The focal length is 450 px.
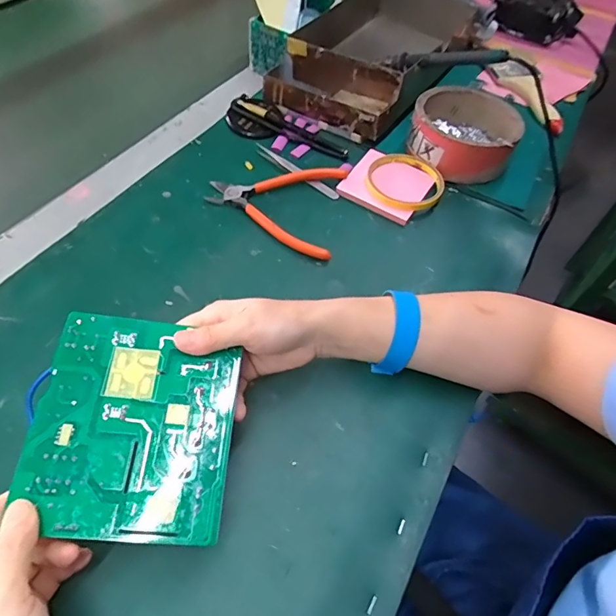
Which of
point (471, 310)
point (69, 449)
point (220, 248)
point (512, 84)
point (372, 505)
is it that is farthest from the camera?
point (512, 84)

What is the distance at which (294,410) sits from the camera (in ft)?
1.144

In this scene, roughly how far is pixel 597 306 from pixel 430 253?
45.2cm

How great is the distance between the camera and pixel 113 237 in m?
0.426

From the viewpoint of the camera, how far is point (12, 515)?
0.233 meters

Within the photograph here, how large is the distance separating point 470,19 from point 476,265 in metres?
0.443

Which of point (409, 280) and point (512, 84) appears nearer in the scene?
point (409, 280)

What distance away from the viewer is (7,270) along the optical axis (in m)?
0.398

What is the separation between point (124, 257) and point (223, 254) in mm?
89

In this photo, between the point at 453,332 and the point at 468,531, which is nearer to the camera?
the point at 453,332

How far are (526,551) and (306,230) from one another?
0.383 meters

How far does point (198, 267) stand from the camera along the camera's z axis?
42.1cm

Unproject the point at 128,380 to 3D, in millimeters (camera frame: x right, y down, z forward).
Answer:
(-113, 46, 286)

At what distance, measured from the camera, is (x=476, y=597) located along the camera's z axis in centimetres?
40.1

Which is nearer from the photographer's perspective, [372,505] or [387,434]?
[372,505]

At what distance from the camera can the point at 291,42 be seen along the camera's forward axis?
54.4cm

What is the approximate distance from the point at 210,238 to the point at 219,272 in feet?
0.144

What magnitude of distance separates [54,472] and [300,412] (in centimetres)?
16.6

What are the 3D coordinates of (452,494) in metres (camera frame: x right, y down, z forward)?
(0.162, 0.209, 0.508)

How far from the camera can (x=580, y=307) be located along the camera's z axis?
0.755 m

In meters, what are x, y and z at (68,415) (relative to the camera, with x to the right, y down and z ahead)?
(-0.143, 0.064, 0.270)

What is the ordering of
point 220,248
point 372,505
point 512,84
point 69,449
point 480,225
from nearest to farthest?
point 69,449
point 372,505
point 220,248
point 480,225
point 512,84

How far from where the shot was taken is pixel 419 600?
40.9 centimetres
